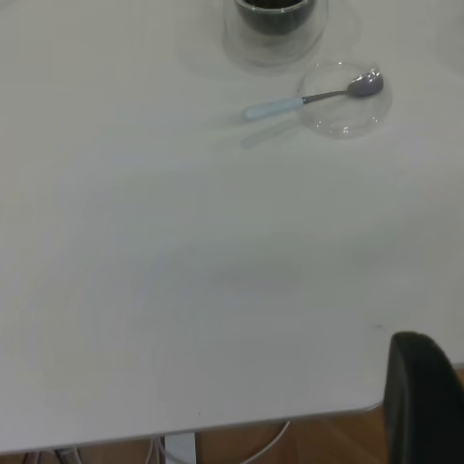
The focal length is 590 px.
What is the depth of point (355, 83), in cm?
56.3
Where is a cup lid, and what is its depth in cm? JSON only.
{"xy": [346, 104], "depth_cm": 55.7}
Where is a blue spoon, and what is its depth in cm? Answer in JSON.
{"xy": [271, 108], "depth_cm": 56.2}
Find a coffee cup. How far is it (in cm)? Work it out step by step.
Location: (275, 24)
Edge pixels: (243, 17), (307, 17)
Size in pixels = 307 - 243 = 64 px
Real size ≈ 5.9 cm
Distance = focal length × real size / size in pixels = 590 × 5.9 / 64 = 54.4 cm
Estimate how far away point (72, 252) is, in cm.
51.5
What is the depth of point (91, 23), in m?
0.628
